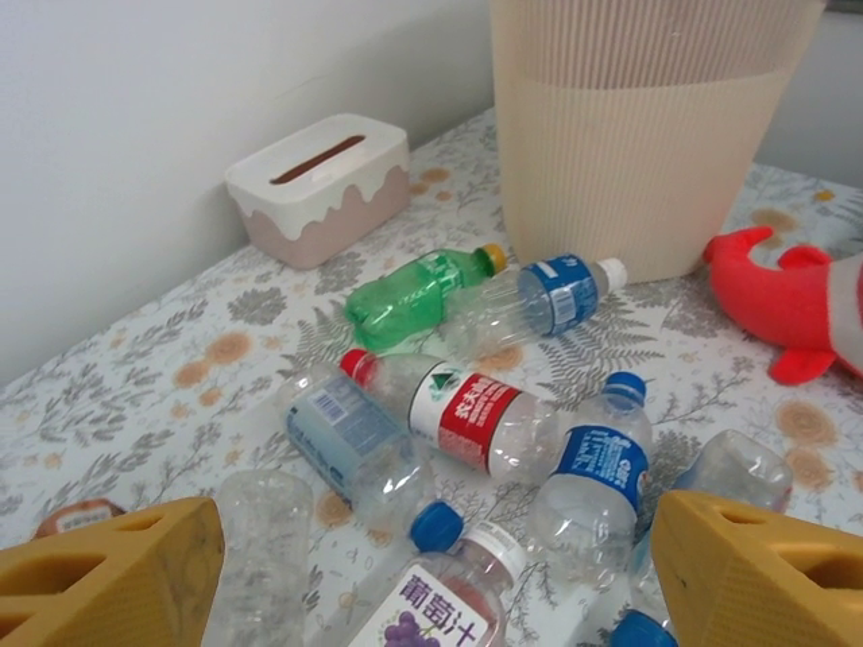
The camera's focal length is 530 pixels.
If the image is covered over from the bottom upward, is the green bottle @ (x=397, y=306) hidden before the white cap @ (x=483, y=533)? Format: JSON
=> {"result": "no"}
If the image is covered over from the bottom upward, is the white cap @ (x=483, y=533) hidden before the green bottle @ (x=397, y=306)? Format: JSON
=> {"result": "yes"}
